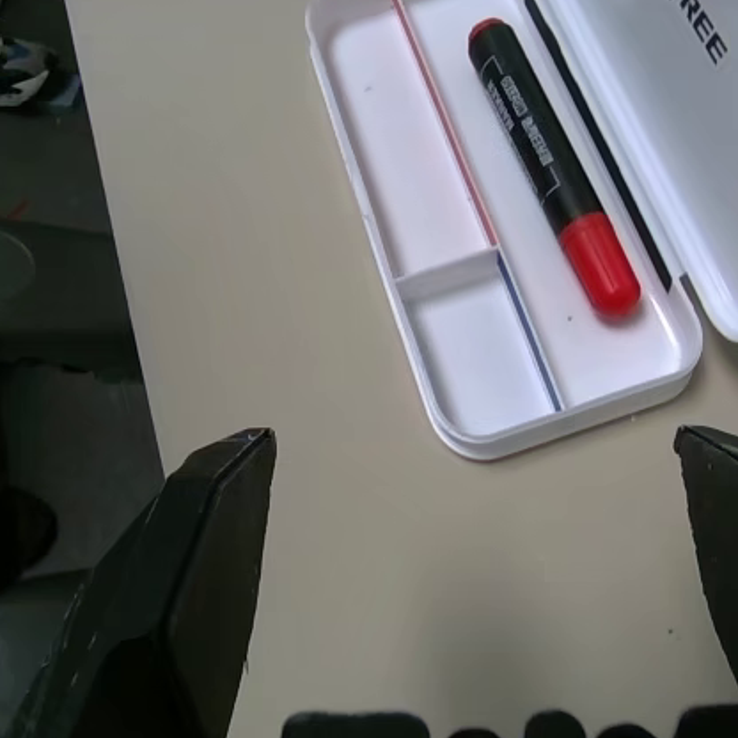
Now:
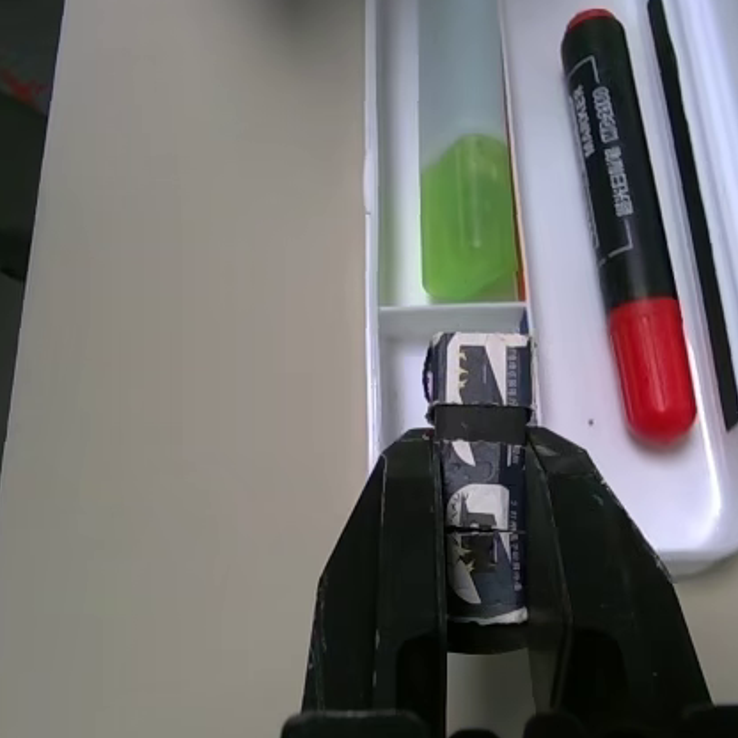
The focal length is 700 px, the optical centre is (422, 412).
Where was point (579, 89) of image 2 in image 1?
[490, 83]
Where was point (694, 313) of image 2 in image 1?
[619, 216]
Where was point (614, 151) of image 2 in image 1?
[528, 120]
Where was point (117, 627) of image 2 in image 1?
[278, 550]
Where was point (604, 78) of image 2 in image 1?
[506, 69]
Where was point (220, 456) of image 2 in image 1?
[312, 417]
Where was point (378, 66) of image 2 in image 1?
[338, 110]
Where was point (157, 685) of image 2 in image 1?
[317, 580]
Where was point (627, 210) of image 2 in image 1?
[549, 159]
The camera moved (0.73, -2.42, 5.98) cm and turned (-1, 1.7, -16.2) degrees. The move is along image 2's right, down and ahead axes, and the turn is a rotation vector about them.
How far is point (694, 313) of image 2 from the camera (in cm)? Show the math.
Match in image 1: (619, 216)
Lens distortion: small
Corrected for the turn = (619, 216) rotated by (1, -1.7, 16.2) degrees = (646, 264)
Disparity in y = 264 - 313 = -49 px
Pixels from centre = 264 - 412 = -148 px
Depth = (focal length · move down - pixels from centre · move ahead) / disparity = (700 · (-2.42) - (-148) · 5.98) / (-49) = (-1694 - (-885.04)) / (-49) = -808.96 / (-49) = 16.5 cm
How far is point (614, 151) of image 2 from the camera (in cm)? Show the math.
Match in image 1: (528, 120)
Lens distortion: small
Corrected for the turn = (528, 120) rotated by (1, -1.7, 16.2) degrees = (587, 146)
Disparity in x = 587 - 614 = -27 px
Pixels from centre = 587 - 422 = 165 px
Depth = (focal length · move right - pixels from centre · move ahead) / disparity = (700 · 0.73 - 165 · 5.98) / (-27) = (511 - 986.7) / (-27) = -475.7 / (-27) = 17.6 cm
